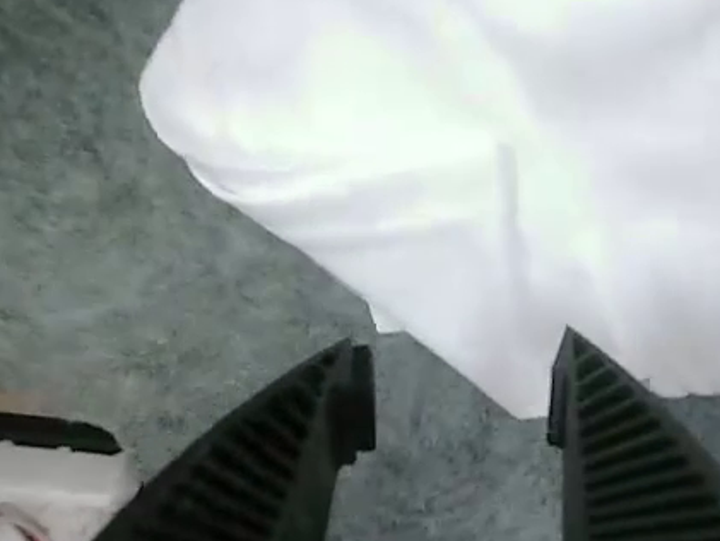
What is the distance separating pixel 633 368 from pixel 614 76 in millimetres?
71

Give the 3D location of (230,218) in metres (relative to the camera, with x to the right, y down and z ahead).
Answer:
(-0.028, -0.011, 0.173)

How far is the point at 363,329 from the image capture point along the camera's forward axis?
184 millimetres

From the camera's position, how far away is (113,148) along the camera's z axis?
0.17 meters

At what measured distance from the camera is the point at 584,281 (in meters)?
0.17

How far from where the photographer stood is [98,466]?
0.20 m

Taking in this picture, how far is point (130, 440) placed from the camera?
20.4 cm

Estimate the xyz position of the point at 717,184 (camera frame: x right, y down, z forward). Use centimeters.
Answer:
(7.5, -1.8, 15.9)

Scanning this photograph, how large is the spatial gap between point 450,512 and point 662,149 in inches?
4.27

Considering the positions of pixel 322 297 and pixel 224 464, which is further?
pixel 322 297

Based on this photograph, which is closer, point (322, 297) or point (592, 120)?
point (592, 120)

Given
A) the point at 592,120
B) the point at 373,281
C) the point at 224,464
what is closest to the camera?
the point at 224,464

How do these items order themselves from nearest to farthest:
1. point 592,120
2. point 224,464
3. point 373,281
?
point 224,464 < point 592,120 < point 373,281

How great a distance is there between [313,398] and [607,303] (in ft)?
0.29

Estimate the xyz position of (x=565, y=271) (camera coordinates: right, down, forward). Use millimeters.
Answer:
(46, 0, 172)

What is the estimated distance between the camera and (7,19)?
158mm

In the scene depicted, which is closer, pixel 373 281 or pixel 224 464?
pixel 224 464

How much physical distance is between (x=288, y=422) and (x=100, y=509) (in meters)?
0.10

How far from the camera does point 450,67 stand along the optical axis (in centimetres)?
15.4

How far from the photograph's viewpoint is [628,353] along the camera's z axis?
0.590 ft

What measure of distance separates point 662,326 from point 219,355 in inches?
4.14

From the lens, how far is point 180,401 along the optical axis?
0.650ft

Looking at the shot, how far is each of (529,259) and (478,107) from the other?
0.04 meters
